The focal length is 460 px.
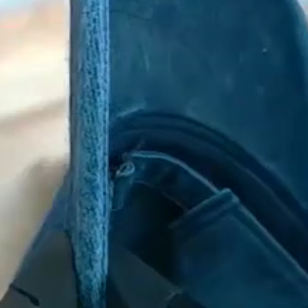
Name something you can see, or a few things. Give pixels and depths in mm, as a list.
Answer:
- blue hat [86, 218]: 86 mm

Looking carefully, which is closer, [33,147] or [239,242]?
[239,242]

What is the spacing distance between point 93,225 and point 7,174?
284mm

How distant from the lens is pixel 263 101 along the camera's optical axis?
19.9 cm

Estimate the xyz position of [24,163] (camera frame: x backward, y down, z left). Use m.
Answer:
(-0.364, 0.007, 0.106)

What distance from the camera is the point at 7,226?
0.337 meters

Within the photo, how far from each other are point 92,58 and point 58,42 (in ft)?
1.175

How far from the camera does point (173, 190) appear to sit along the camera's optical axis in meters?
0.168

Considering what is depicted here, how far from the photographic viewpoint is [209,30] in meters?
0.195

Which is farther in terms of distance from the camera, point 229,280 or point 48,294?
point 229,280

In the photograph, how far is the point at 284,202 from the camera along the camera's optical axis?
7.39 inches

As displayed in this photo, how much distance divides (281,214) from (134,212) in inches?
2.27

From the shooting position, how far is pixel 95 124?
9.0 cm

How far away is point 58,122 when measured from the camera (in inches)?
15.86

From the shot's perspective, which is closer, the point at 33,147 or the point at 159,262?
the point at 159,262

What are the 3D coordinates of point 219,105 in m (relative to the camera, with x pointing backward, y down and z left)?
(-0.193, -0.019, -0.024)

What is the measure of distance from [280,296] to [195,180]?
49 millimetres

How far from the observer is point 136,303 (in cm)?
7.2
